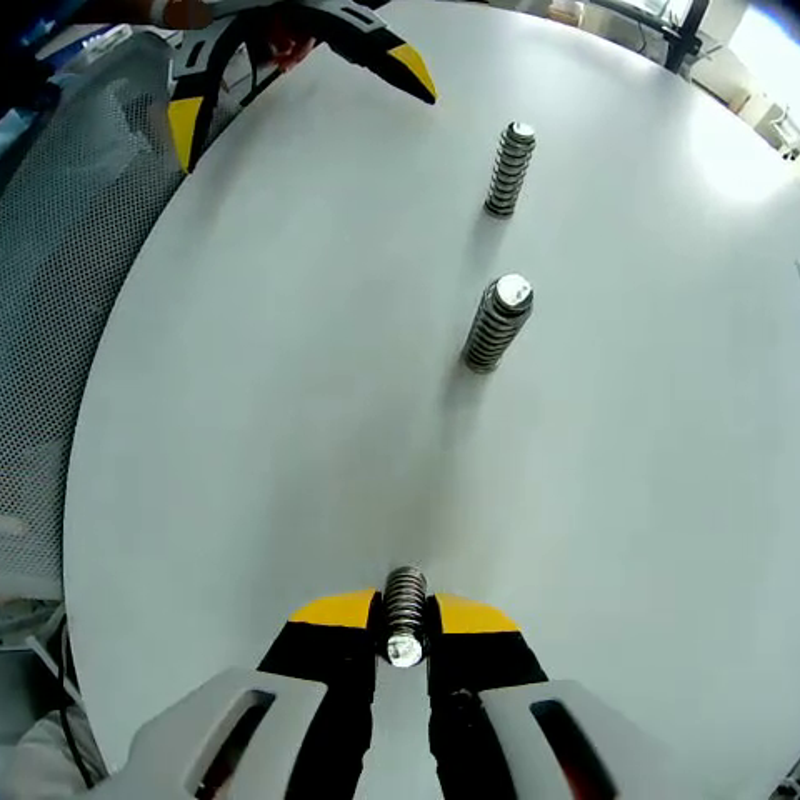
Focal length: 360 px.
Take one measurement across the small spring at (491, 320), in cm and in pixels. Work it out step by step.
Real size ≈ 1.4 cm
Endpoints: (477, 313), (516, 333)
Size in the image = √((516 - 477)² + (333 - 313)²) = 44 px
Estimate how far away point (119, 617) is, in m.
0.142
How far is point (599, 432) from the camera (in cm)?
14.5
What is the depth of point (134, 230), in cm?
19.0
